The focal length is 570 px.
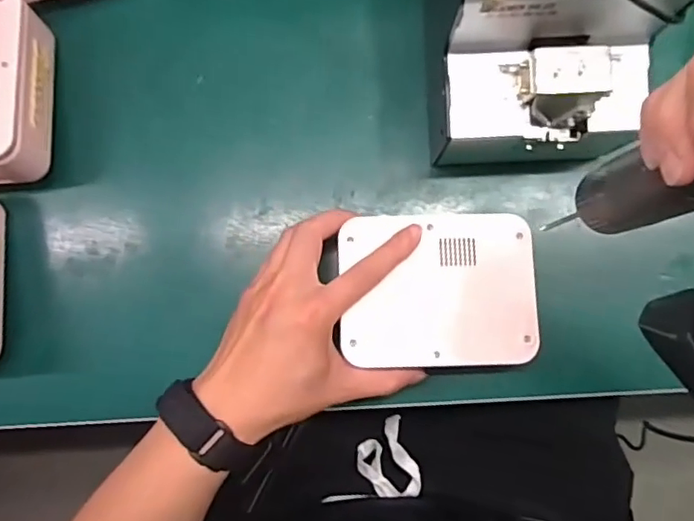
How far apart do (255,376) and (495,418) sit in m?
0.261

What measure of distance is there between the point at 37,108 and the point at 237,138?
140 millimetres

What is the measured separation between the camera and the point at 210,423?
0.336 m

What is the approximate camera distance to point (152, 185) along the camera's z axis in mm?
450

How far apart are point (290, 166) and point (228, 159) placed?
0.159 feet

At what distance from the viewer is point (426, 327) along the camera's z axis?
0.360 m

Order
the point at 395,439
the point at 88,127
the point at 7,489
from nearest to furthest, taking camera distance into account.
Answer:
the point at 88,127
the point at 395,439
the point at 7,489

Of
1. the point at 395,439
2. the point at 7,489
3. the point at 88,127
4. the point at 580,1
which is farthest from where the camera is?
the point at 7,489

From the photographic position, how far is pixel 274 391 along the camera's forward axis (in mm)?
338

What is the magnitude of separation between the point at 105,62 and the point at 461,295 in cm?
31.5

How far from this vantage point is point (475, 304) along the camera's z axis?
36.5cm

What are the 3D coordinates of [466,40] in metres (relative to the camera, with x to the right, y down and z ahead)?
(0.073, -0.134, 0.344)

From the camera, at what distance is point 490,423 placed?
0.505 m

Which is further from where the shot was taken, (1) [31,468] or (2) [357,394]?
(1) [31,468]

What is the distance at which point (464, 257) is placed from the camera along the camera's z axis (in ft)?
1.215

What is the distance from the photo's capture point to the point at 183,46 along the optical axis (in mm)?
432

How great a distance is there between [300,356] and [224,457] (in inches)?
3.03

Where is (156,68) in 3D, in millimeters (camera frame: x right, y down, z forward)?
(-145, -146, 430)

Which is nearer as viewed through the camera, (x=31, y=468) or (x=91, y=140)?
(x=91, y=140)

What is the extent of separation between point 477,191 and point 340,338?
15.7 cm

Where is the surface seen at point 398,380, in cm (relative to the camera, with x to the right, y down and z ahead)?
(3.4, 8.0, 37.4)

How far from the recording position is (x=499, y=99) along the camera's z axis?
34.7 centimetres

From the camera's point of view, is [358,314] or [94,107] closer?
[358,314]
